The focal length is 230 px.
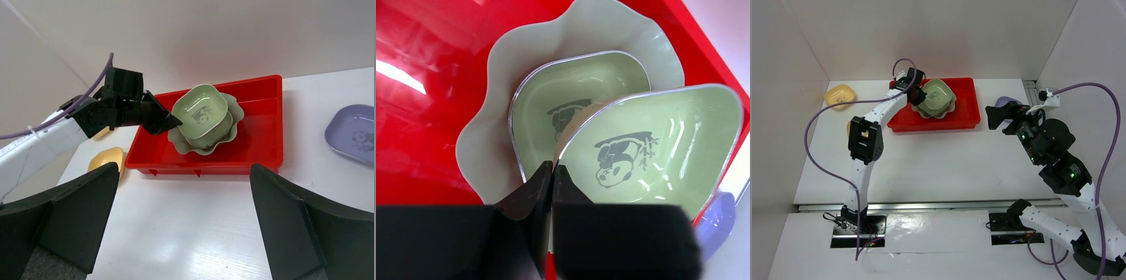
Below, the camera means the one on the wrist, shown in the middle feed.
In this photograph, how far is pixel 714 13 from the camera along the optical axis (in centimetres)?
27.6

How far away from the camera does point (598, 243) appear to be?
3.1 cm

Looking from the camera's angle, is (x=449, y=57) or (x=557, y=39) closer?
(x=557, y=39)

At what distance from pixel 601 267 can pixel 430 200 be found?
8.91 inches

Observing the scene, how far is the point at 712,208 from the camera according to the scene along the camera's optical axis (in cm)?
46.7

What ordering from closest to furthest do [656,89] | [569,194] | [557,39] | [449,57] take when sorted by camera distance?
[569,194], [557,39], [449,57], [656,89]

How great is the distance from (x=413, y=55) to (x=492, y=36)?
0.209 ft

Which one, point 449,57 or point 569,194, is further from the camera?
point 449,57

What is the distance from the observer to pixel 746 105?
0.924ft

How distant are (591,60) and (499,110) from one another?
0.312 feet

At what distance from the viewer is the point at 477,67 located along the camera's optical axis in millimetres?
199

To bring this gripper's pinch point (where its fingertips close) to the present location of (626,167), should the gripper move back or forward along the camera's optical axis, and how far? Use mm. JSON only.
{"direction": "forward", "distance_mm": 41}

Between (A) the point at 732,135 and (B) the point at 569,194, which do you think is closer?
(B) the point at 569,194

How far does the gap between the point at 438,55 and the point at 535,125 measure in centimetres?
9.7

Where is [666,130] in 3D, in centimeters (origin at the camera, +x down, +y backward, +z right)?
(-1.0, -18.7, 8.5)

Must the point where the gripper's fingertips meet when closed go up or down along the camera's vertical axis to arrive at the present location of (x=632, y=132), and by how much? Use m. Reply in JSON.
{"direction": "up", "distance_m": 0.024}

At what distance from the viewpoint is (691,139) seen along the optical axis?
0.191 metres

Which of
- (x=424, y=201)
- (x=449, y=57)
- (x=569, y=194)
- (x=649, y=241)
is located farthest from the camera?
(x=424, y=201)

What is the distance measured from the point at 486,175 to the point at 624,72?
155 mm

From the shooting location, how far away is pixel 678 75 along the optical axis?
222 mm

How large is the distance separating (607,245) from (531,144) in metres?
0.180

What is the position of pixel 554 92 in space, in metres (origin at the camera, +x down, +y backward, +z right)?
(-0.044, -0.204, -0.008)

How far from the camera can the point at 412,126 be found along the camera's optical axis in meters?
0.189

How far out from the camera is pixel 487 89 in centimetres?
14.8

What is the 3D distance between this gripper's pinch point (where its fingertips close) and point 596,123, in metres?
0.045

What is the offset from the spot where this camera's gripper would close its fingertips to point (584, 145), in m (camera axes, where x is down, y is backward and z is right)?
(-0.014, -0.018, 0.022)

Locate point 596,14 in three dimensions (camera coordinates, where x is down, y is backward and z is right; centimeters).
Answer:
(-9.5, -17.0, 2.5)
